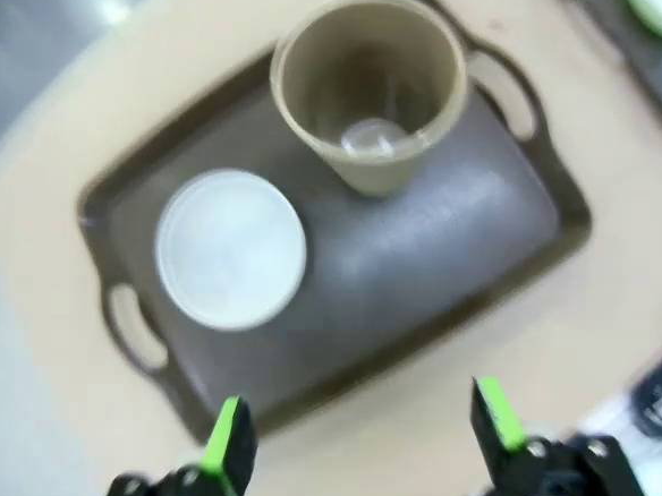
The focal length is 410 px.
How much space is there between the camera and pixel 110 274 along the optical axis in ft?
1.085

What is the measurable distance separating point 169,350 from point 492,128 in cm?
34.0

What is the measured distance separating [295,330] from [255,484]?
154mm

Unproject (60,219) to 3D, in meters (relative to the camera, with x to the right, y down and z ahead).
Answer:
(-0.256, -0.027, 0.332)

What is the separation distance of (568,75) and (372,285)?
0.928ft

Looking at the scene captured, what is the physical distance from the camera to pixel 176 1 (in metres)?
0.341

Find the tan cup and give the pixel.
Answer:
(370, 86)

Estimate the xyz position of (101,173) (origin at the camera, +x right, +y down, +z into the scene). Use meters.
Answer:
(-0.210, -0.068, 0.333)

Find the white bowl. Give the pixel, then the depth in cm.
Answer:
(229,248), 31.2 cm

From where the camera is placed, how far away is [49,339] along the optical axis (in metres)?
0.331

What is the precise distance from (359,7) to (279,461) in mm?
345

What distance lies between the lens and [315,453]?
329mm

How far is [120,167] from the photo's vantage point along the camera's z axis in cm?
33.3

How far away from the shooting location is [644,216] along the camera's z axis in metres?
0.330

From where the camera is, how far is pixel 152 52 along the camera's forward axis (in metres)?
0.338

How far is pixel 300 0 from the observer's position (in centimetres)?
33.6
